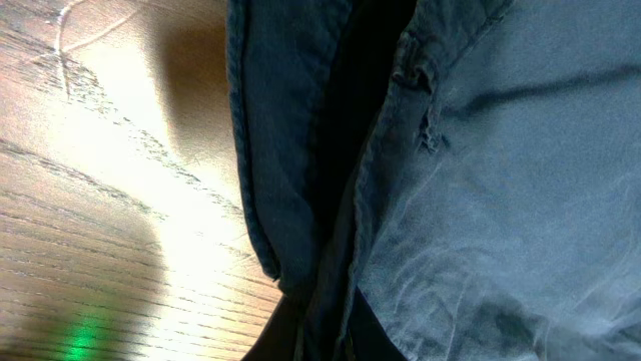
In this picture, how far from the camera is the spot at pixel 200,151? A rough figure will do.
about 0.11 m
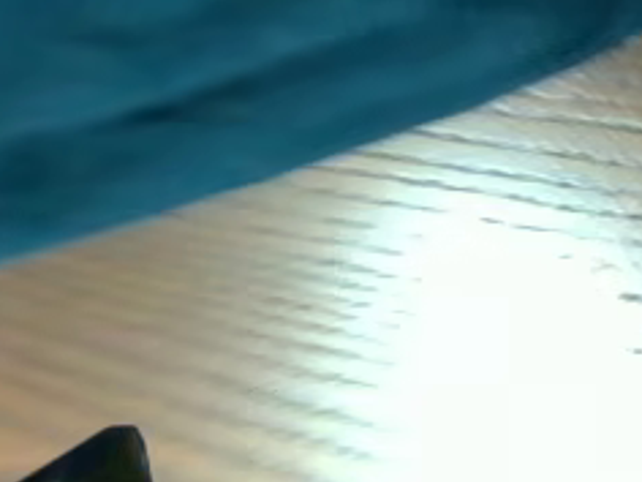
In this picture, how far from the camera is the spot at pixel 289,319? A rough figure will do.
about 0.20 m
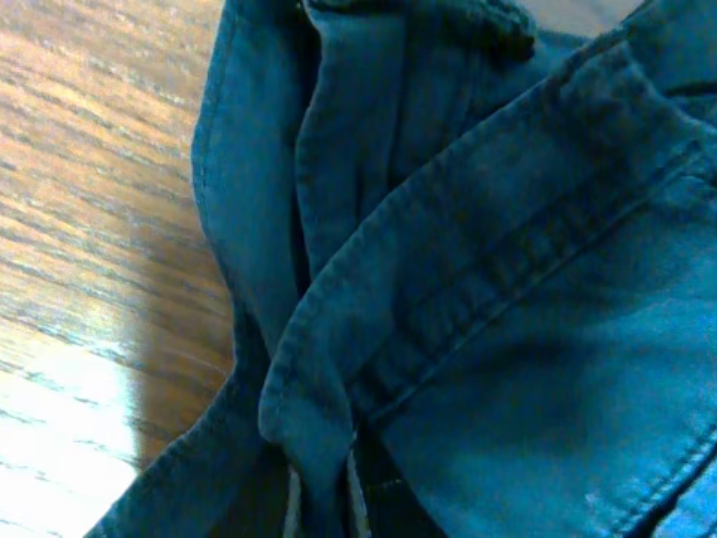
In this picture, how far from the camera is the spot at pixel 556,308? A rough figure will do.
about 0.12 m
